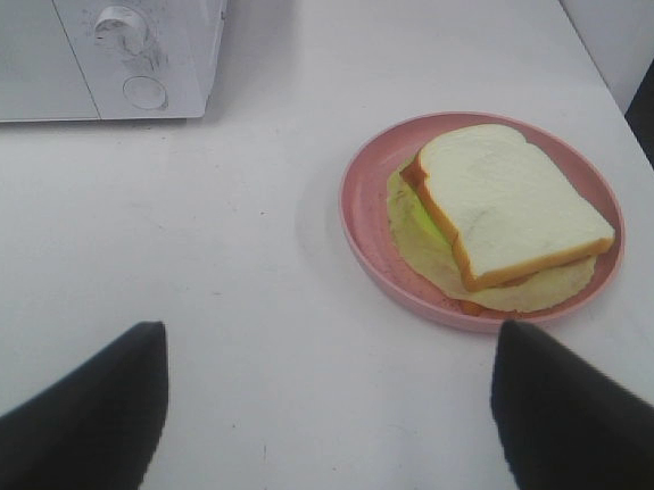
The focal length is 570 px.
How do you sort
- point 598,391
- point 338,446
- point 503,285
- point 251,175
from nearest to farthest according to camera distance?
point 598,391, point 338,446, point 503,285, point 251,175

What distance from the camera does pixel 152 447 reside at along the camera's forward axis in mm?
114

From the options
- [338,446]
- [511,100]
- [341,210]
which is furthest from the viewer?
[511,100]

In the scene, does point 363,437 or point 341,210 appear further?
point 341,210

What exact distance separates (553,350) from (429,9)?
0.625 meters

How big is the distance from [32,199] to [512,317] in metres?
0.392

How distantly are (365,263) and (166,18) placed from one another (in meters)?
0.242

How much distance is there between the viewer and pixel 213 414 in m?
0.368

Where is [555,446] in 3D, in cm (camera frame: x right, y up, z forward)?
(3.8, -3.3, 9.6)

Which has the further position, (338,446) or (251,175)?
(251,175)

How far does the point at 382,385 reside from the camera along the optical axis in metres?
0.377

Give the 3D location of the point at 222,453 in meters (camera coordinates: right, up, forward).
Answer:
(-0.063, -0.126, 0.354)

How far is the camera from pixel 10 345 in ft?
1.309

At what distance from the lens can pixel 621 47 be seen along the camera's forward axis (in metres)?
0.541

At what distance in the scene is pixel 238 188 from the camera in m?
0.483

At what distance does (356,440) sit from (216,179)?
0.816 ft

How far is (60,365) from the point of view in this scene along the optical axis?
1.277 ft

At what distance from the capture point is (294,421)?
0.364 m

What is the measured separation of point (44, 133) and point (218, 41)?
0.620ft

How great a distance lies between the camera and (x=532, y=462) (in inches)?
4.12

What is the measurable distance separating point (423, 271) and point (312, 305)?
0.276 ft

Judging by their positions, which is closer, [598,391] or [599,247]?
[598,391]

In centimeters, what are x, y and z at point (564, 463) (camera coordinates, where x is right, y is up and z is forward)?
(3.8, -3.5, 9.3)
